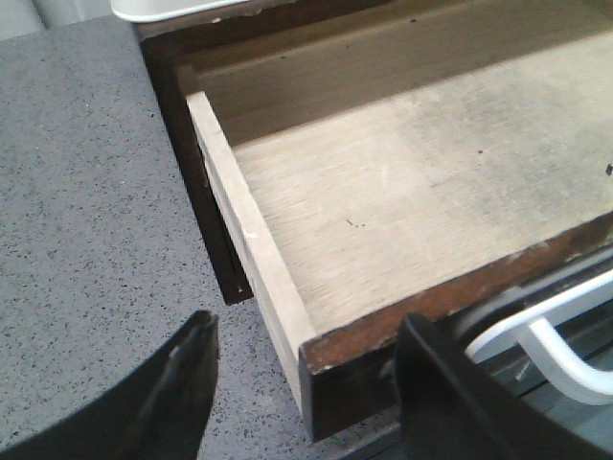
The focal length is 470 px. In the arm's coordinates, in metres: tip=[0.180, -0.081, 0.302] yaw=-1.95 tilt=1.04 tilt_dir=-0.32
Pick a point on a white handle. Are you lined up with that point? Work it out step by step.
White handle: at (586, 383)
Spot straight below the gripper: (307, 360)
Offset right in the picture ≈ 0.085 m
Offset up in the picture ≈ 0.005 m, after correcting for the viewing angle (in raw pixels, the point is below the landing spot)
Picture right, in the arm's axes = (cos(yaw), sin(yaw)) = (cos(-1.95), sin(-1.95)) = (-0.370, -0.929)
Picture up, in the arm's axes = (-sin(yaw), cos(yaw)) = (0.929, -0.370)
Move = offset right × picture right + offset up × picture up = 0.085 × (-0.370, -0.929) + 0.005 × (0.929, -0.370) = (-0.027, -0.081) m
New position = tip + move = (0.180, -0.081) + (-0.027, -0.081) = (0.153, -0.162) m
Distance to move = √((-0.027)² + (-0.081)²) = 0.085 m
Lined up (within 0.02 m)? 0.085 ≥ 0.02, so no
